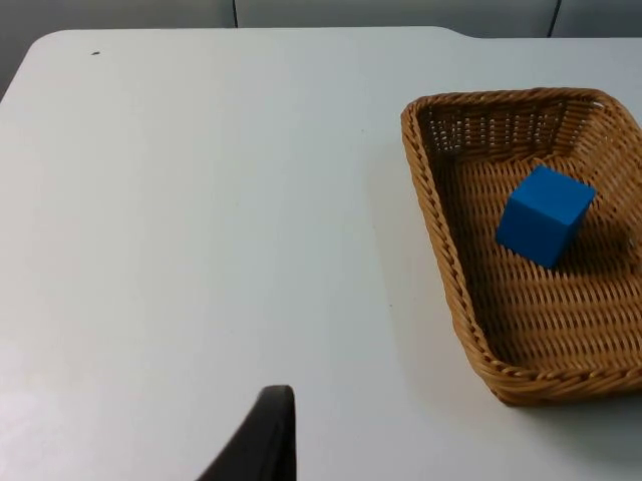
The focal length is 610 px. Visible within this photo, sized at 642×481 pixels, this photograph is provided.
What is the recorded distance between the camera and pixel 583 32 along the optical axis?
0.80 m

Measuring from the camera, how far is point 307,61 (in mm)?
722

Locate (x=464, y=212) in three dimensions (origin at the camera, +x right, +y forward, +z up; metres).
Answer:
(0.124, 0.544, 0.034)

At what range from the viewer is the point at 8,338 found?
47.7 centimetres

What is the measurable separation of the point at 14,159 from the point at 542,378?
1.721 feet

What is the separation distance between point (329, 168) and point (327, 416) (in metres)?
0.26

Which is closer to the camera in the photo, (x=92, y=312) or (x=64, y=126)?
(x=92, y=312)

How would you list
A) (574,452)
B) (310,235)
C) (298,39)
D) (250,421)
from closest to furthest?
(250,421)
(574,452)
(310,235)
(298,39)

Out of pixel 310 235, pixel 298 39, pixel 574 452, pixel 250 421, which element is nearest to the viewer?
pixel 250 421

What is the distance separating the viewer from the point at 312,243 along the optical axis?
535mm

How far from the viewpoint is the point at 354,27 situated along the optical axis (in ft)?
2.53

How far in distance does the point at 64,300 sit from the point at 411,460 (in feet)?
0.98

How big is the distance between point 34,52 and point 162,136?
242mm

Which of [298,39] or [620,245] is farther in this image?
[298,39]

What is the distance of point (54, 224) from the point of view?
1.817 feet

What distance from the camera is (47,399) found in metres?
0.44

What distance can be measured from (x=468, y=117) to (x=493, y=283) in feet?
0.55

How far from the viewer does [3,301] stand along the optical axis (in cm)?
50.0

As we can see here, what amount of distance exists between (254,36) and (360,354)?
0.47 m

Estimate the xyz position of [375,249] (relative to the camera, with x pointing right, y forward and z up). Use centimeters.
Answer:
(4.4, 53.0, 0.2)

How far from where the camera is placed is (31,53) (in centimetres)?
73.9

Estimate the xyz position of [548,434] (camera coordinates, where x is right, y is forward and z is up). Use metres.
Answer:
(0.151, 0.420, -0.124)
